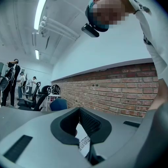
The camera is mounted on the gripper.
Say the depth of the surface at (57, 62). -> ~284.2 centimetres.
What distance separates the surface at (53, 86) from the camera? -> ~187.3 centimetres.
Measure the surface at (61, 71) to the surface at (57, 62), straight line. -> ~161.8 centimetres.
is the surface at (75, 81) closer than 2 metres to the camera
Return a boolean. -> True
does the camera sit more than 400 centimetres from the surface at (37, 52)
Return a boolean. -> False
